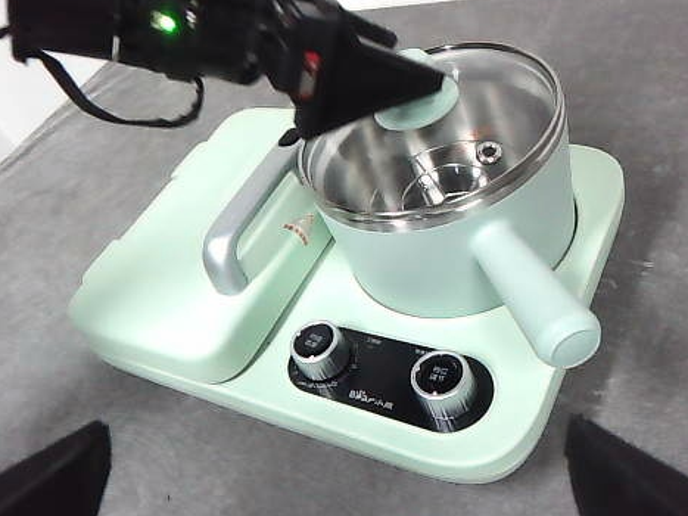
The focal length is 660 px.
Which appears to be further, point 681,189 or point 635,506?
point 681,189

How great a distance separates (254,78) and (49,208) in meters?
0.53

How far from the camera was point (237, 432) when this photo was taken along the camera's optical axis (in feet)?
1.55

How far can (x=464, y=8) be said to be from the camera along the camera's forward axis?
78.6 centimetres

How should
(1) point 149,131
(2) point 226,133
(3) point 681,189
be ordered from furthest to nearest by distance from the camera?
(1) point 149,131 → (2) point 226,133 → (3) point 681,189

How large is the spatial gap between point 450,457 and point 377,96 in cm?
19.6

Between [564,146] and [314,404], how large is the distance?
207 mm

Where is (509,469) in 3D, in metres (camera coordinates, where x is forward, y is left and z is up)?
(0.349, -0.087, -0.112)

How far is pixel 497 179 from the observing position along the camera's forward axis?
341mm

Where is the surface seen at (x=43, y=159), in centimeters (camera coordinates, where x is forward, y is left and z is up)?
(88.7, 39.9, 13.0)

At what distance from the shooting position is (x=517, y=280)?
0.33 meters

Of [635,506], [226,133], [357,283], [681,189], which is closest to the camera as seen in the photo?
[635,506]

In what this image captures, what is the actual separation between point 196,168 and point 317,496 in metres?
0.29

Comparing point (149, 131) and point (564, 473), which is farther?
point (149, 131)

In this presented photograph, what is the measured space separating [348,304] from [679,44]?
399 mm

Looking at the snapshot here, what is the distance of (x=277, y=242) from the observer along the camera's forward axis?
0.46 meters

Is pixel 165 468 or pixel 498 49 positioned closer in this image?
pixel 498 49

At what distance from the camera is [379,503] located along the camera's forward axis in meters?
0.40

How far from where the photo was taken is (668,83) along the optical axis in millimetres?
572

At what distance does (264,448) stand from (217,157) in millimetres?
249

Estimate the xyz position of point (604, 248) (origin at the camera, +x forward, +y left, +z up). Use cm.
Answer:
(41.7, -16.2, 0.6)

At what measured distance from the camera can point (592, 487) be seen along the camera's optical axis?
0.11 metres

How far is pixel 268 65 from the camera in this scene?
34.1 cm
